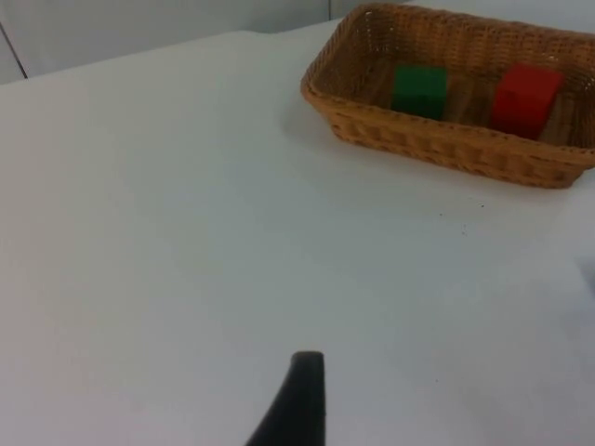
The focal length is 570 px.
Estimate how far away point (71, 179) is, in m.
0.576
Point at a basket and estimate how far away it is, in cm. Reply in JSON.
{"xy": [348, 81], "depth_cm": 62.1}
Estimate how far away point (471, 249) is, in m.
0.497
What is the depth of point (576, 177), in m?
0.514
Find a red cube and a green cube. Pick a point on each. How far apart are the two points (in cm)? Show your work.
Red cube: at (527, 88), depth ~ 53.5 cm
Green cube: at (418, 85), depth ~ 54.9 cm
Offset in the image plane ~ 9.8 cm
Depth offset = 54.9 - 53.5 = 1.4 cm
Total distance = sqrt(offset in the image plane**2 + depth offset**2) = sqrt(9.8**2 + 1.4**2) = 9.9 cm
